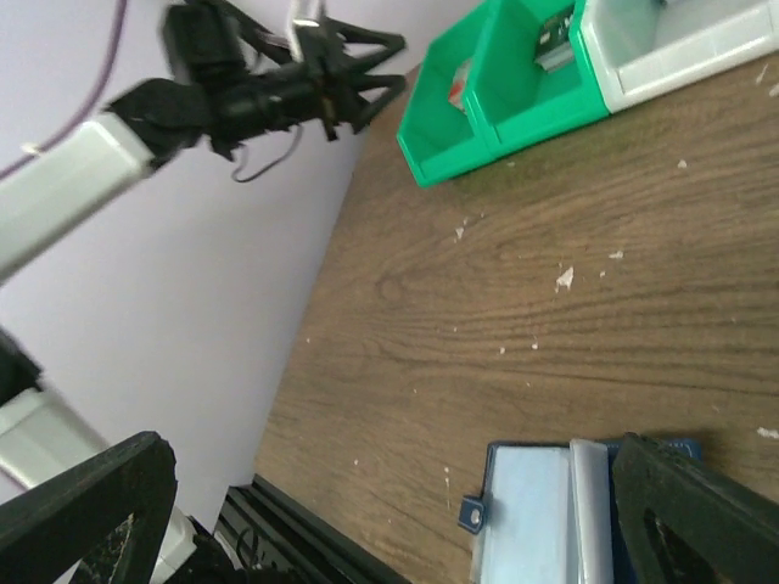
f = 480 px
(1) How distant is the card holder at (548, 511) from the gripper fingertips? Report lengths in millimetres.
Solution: Approximately 246 millimetres
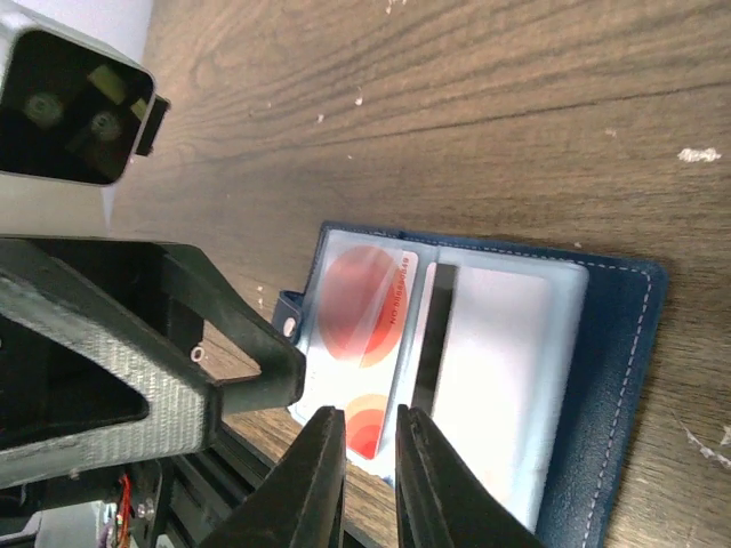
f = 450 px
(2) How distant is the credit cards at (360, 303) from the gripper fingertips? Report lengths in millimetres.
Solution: Approximately 101 millimetres
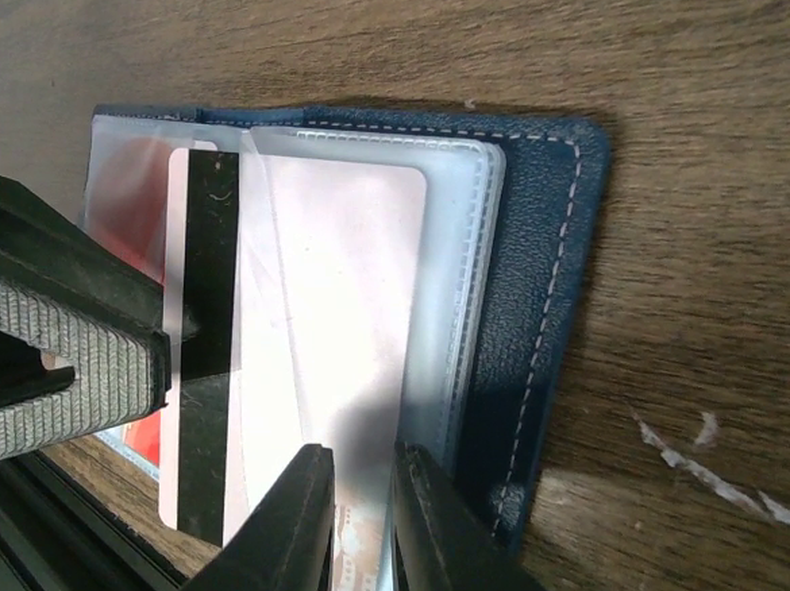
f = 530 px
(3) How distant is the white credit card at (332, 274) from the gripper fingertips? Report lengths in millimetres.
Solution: Approximately 38 millimetres
